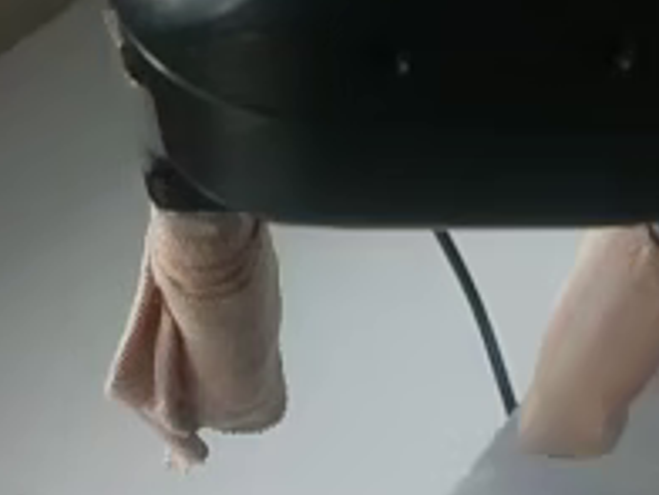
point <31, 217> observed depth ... 1848 mm
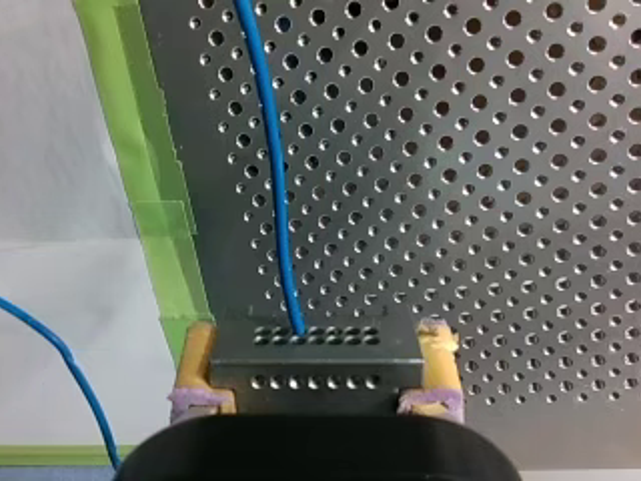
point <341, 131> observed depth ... 361 mm
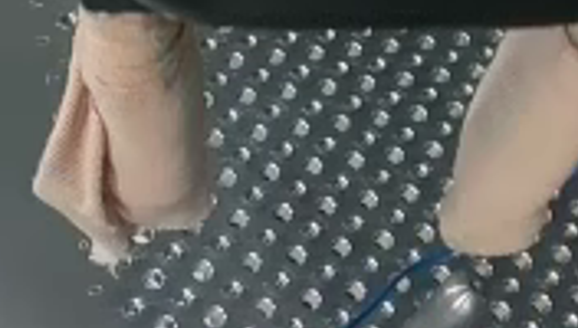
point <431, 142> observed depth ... 461 mm
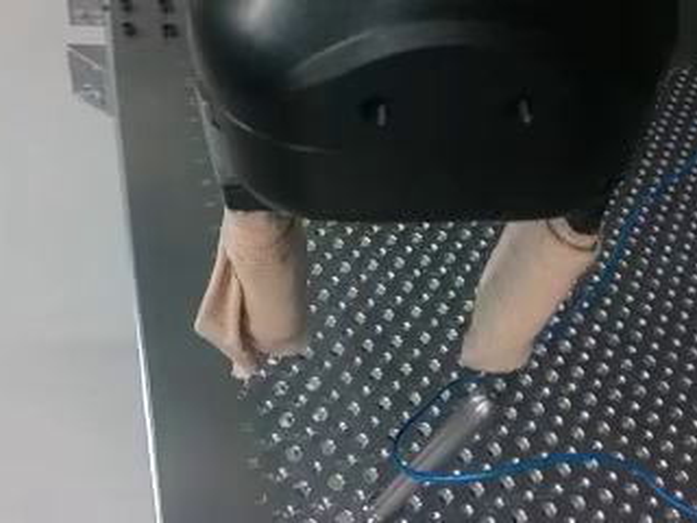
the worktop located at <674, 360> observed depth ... 473 mm
